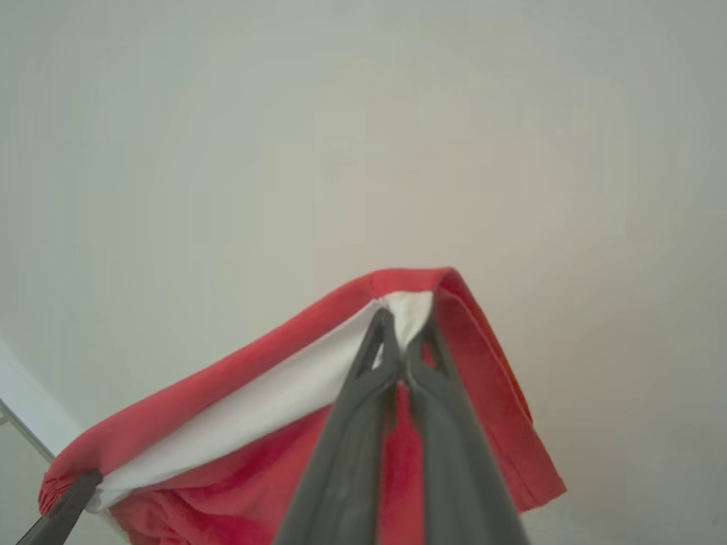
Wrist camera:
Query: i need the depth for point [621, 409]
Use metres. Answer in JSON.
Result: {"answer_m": 0.288}
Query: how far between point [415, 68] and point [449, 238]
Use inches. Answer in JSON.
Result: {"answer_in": 5.0}
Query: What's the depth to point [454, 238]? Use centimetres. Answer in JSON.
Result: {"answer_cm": 30.3}
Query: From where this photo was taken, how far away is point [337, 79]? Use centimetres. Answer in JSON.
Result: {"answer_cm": 31.7}
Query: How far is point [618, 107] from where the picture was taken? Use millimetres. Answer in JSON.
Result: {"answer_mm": 244}
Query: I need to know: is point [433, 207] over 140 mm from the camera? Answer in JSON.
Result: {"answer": true}
